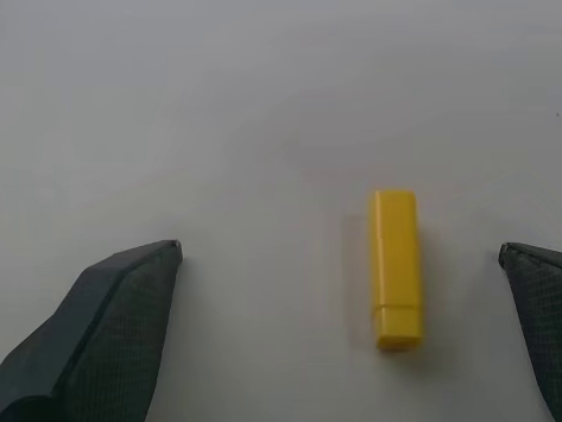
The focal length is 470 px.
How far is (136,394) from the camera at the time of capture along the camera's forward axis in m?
0.074

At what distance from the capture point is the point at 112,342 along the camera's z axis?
67mm

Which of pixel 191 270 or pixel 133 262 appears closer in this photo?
pixel 133 262

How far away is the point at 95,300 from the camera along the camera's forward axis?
0.223ft

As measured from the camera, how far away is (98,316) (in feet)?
0.213

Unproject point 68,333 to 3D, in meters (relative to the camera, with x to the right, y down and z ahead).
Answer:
(-0.028, 0.016, 0.062)

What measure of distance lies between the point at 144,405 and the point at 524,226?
0.087 meters

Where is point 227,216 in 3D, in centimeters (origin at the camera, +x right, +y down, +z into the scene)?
(-1.2, 0.1, 10.9)

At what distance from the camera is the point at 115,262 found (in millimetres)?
79

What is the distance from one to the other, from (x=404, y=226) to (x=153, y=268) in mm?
50

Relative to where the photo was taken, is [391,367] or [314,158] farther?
[314,158]

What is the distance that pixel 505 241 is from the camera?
0.102 m

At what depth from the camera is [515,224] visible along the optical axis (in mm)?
104

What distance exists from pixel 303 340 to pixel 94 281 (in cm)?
4.3

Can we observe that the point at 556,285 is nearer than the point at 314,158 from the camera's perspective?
Yes

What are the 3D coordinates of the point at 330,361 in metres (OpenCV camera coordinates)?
(0.010, 0.030, 0.092)

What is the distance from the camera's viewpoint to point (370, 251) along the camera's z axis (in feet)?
0.339

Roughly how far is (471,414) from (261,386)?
0.040 meters

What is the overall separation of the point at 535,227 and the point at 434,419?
0.049 m

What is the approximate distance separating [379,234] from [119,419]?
0.186 ft

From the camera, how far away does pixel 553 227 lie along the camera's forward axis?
0.338 ft
